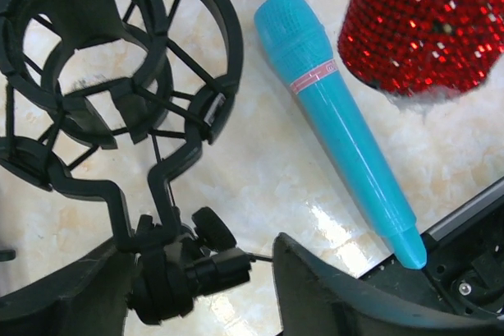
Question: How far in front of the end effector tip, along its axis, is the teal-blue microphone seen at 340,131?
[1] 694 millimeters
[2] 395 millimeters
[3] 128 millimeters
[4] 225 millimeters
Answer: [3]

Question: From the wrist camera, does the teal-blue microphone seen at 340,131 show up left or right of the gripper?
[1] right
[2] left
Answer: [1]

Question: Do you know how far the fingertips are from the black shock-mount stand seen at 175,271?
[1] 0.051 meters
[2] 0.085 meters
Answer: [1]

